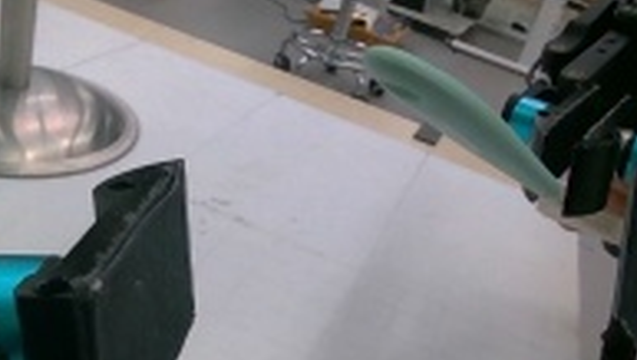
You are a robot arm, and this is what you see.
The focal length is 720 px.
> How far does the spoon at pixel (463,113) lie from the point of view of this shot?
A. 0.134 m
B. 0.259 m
A
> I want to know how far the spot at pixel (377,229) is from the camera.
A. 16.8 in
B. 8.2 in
A
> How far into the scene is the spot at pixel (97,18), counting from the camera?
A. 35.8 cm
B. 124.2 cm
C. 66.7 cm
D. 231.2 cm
C
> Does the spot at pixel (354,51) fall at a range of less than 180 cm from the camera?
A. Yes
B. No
B
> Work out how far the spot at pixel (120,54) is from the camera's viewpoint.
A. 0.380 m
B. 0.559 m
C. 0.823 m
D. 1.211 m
B
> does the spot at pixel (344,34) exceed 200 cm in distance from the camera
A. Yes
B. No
A
